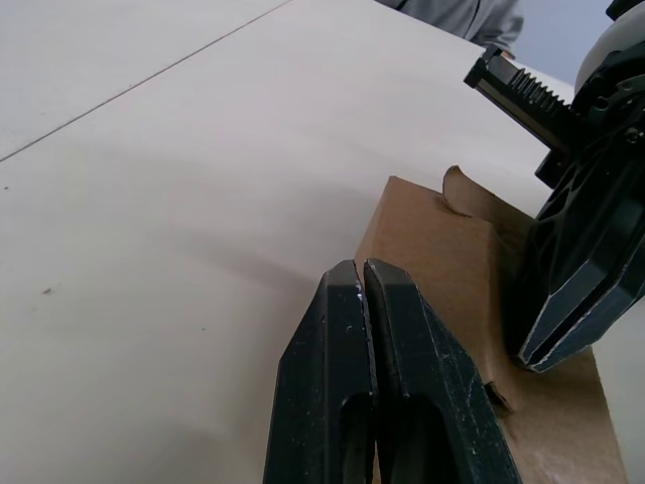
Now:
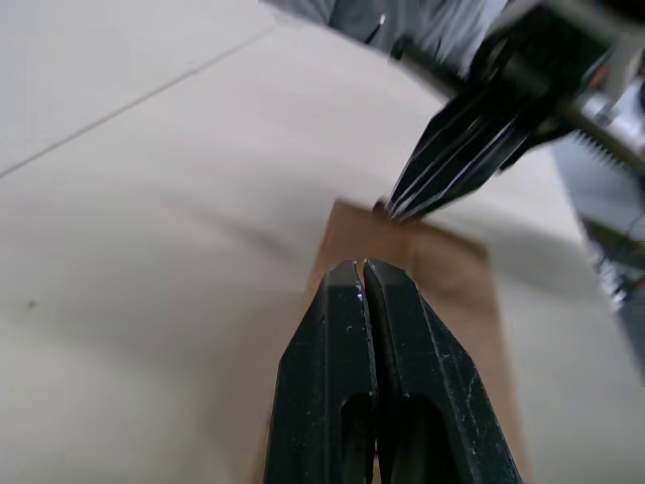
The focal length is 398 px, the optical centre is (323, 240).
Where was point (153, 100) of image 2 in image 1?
[176, 70]
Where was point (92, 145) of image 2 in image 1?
[111, 119]
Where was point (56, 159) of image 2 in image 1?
[74, 134]
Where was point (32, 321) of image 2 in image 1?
[47, 311]
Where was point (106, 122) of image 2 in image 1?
[126, 94]
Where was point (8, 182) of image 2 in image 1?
[23, 158]
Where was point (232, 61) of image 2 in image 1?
[259, 28]
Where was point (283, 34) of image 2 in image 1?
[312, 1]
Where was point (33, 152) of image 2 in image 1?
[50, 126]
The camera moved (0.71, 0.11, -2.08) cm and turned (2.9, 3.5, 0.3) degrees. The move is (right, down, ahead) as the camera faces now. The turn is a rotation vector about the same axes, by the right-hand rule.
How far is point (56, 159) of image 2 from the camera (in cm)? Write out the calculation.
In image 1: (74, 134)
Lens distortion: small
With the camera's turn undone = (74, 134) rotated by (-2.9, -3.5, -0.3) degrees = (42, 153)
Disparity in x = 42 − 56 = -14 px
Pixels from centre = 42 − 323 = -281 px
Depth = (focal length × move right − pixels from centre × move ahead) / disparity = (398 × 0.71 − (-281) × (-2.08)) / (-14) = (282.58 − 584.48) / (-14) = -301.9 / (-14) = 21.6 cm
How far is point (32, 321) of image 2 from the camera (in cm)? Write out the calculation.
In image 1: (47, 311)
Lens distortion: small
With the camera's turn undone = (47, 311) rotated by (-2.9, -3.5, -0.3) degrees = (7, 337)
Disparity in x = 7 − 32 = -25 px
Pixels from centre = 7 − 323 = -316 px
Depth = (focal length × move right − pixels from centre × move ahead) / disparity = (398 × 0.71 − (-316) × (-2.08)) / (-25) = (282.58 − 657.28) / (-25) = -374.7 / (-25) = 15.0 cm
